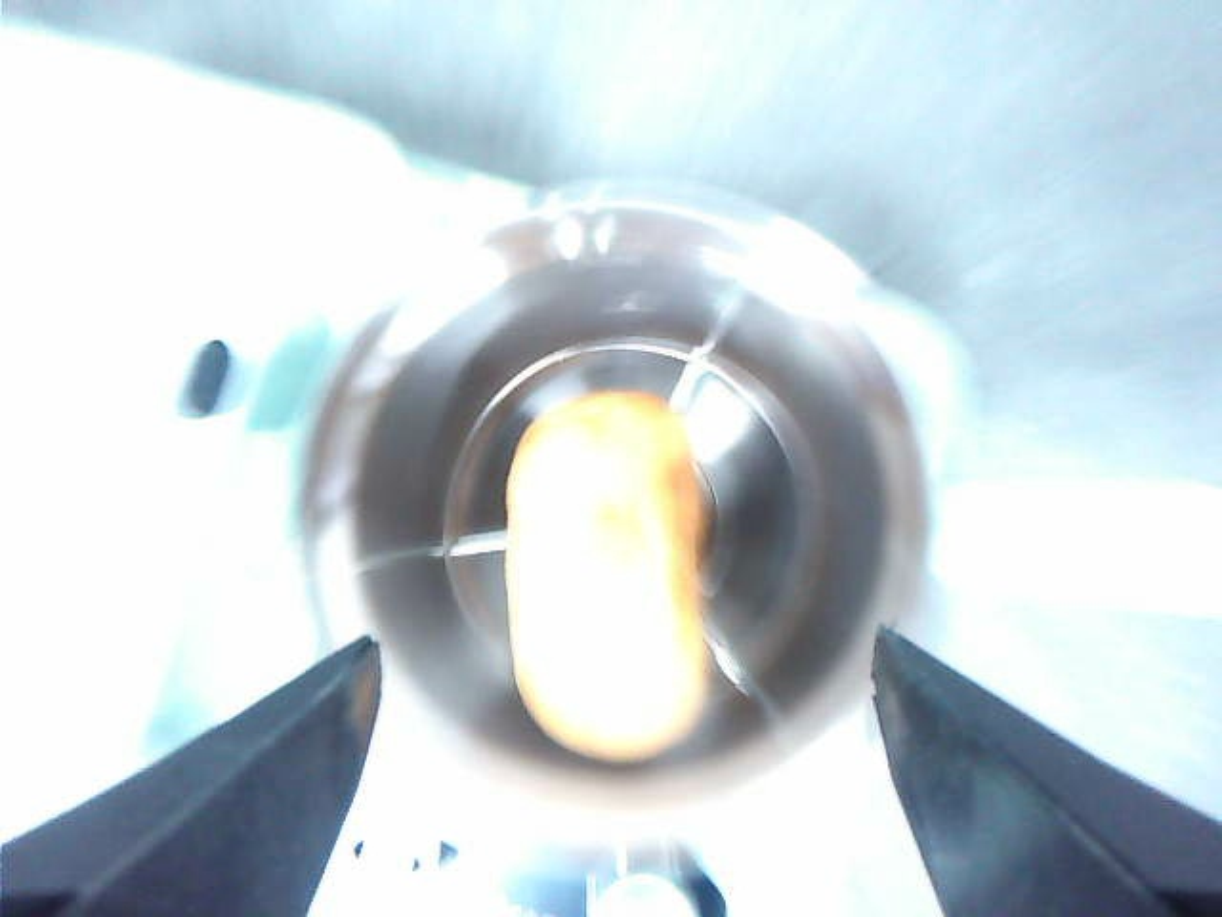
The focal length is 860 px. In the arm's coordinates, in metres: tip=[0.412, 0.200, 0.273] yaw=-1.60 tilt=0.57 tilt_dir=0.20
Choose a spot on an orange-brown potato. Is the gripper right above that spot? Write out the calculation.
Orange-brown potato: at (602, 570)
Spot straight below the gripper: (683, 640)
Gap right in the image ≈ -0.019 m
Gap up in the image ≈ 0.017 m
Image right, in the arm's axes = (cos(yaw), sin(yaw)) = (cos(-1.60), sin(-1.60)) = (-0.029, -1.000)
Image up, in the arm's axes = (-sin(yaw), cos(yaw)) = (1.000, -0.029)
Move = gap right × image right + gap up × image up = -0.019 × (-0.029, -1.000) + 0.017 × (1.000, -0.029) = (0.018, 0.019) m
New position = tip + move = (0.412, 0.200) + (0.018, 0.019) = (0.430, 0.219) m
Length of the move = √(0.018² + 0.019²) = 0.026 m
Lined up (within 0.02 m)? 0.026 ≥ 0.02, so no
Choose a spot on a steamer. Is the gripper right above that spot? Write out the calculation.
Steamer: at (380, 516)
Spot straight below the gripper: (683, 640)
Gap right in the image ≈ -0.083 m
Gap up in the image ≈ 0.033 m
Image right, in the arm's axes = (cos(yaw), sin(yaw)) = (cos(-1.60), sin(-1.60)) = (-0.029, -1.000)
Image up, in the arm's axes = (-sin(yaw), cos(yaw)) = (1.000, -0.029)
Move = gap right × image right + gap up × image up = -0.083 × (-0.029, -1.000) + 0.033 × (1.000, -0.029) = (0.035, 0.082) m
New position = tip + move = (0.412, 0.200) + (0.035, 0.082) = (0.447, 0.282) m
Length of the move = √(0.035² + 0.082²) = 0.089 m
Lined up (within 0.02 m)? 0.089 ≥ 0.02, so no
